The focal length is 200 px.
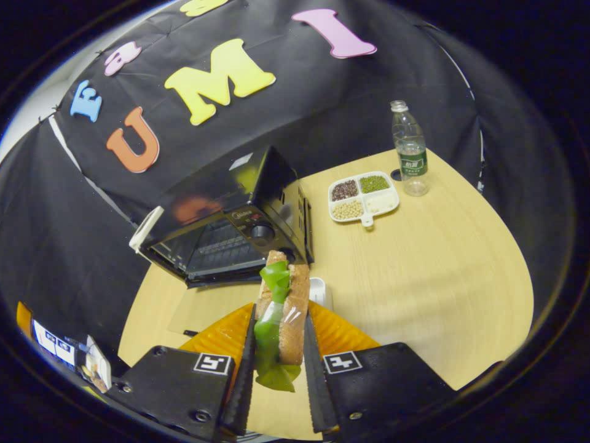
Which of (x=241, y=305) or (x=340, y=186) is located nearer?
(x=241, y=305)

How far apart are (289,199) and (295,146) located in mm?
357

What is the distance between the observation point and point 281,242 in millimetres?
305

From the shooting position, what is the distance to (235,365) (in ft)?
0.20

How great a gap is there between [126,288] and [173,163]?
0.87 meters

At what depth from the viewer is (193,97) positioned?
1.675ft

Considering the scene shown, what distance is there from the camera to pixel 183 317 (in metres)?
0.40

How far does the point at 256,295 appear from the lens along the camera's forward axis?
1.212 feet

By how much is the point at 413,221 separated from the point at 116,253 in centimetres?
120.6

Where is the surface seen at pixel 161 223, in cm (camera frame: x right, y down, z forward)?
(-30.0, 0.4, 37.4)

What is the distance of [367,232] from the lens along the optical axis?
37.8 centimetres

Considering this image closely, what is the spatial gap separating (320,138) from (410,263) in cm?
51.1

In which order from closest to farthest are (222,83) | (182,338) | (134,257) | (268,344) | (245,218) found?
(268,344) → (245,218) → (182,338) → (222,83) → (134,257)

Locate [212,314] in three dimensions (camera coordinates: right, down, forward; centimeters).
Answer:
(-17.9, 24.0, 37.1)

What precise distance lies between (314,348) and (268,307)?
44 millimetres

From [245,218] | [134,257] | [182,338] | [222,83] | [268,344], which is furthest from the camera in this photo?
[134,257]

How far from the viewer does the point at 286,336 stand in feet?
0.32

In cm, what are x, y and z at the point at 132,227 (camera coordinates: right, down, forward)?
(-75.6, 2.6, 69.3)

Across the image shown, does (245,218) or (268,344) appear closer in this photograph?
(268,344)

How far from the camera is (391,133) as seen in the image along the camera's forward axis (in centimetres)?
55.0

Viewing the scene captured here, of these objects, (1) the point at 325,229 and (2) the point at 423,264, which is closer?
(2) the point at 423,264

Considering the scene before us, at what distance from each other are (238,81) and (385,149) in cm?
55.9

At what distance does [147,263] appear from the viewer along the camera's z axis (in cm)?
77.2
